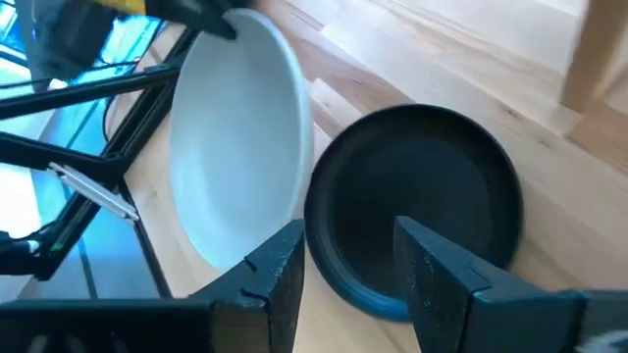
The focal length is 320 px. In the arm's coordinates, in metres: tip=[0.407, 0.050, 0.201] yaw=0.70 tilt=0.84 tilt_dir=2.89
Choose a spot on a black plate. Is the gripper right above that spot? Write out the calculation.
Black plate: at (415, 165)
Where the gripper would land: (461, 256)
Error right in the image ~ -0.029 m
Error up in the image ~ 0.086 m
Image right, in the arm's axes = (cos(yaw), sin(yaw)) = (cos(0.70), sin(0.70)) = (0.765, 0.644)
Image up, in the arm's axes = (-sin(yaw), cos(yaw)) = (-0.644, 0.765)
Move = error right * image right + error up * image up = -0.029 * (0.765, 0.644) + 0.086 * (-0.644, 0.765) = (-0.078, 0.047) m
New position = tip + move = (0.407, 0.050) + (-0.078, 0.047) = (0.329, 0.097) m
Distance to move = sqrt((-0.078)**2 + 0.047**2) = 0.091 m
Lined up (within 0.02 m)? 0.091 >= 0.02, so no
